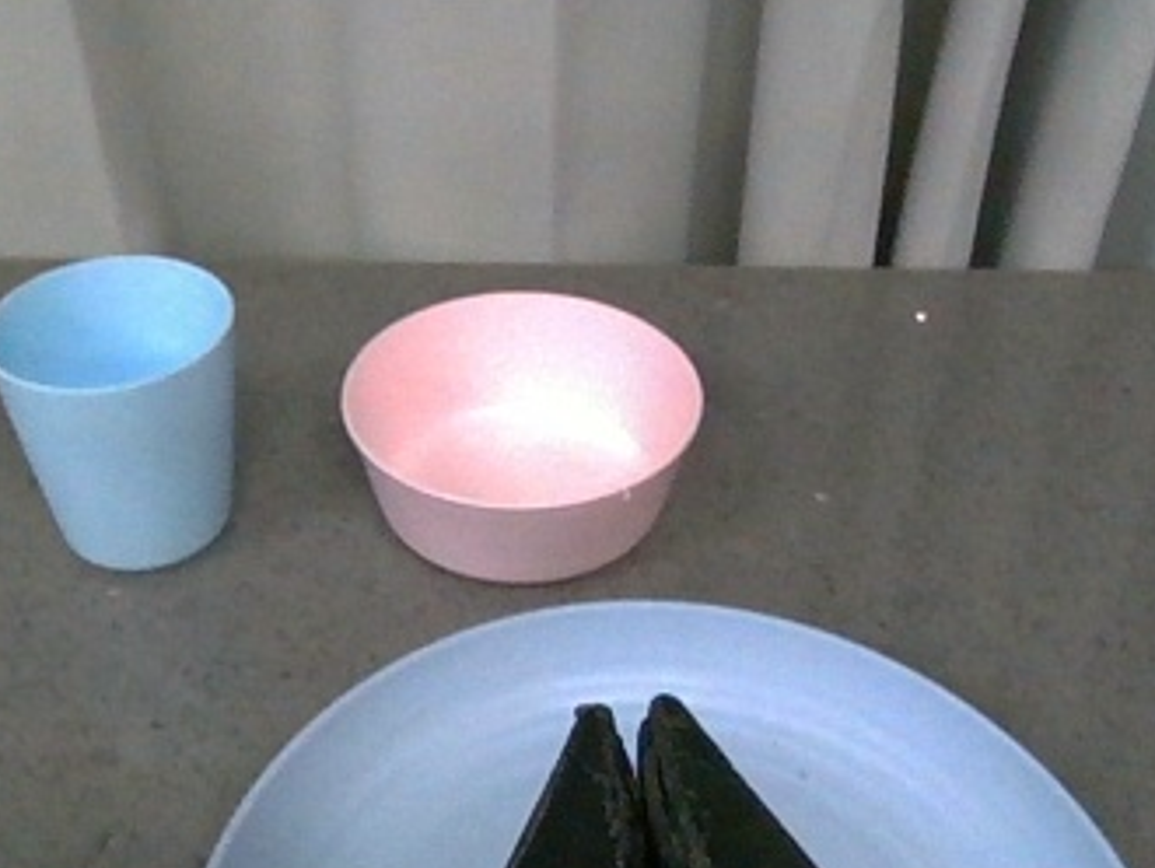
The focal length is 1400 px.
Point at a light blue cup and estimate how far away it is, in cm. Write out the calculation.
Location: (106, 355)
Edges: (106, 260), (106, 565)
Apparent span = 565 - 260 = 305 px
True span: about 9.9 cm
Distance = focal length * true span / apparent span = 1400 * 9.9 / 305 = 45.4 cm
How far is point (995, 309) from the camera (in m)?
0.588
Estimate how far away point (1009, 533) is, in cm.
47.1
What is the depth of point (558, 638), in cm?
39.0
